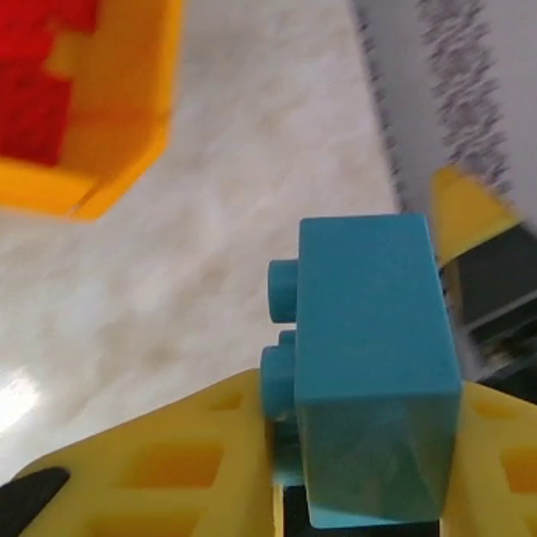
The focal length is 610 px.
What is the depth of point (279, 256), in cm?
51.0
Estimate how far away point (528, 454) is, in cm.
7.0
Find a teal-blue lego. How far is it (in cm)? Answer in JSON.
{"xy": [365, 376], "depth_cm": 7.3}
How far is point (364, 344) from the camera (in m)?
0.077
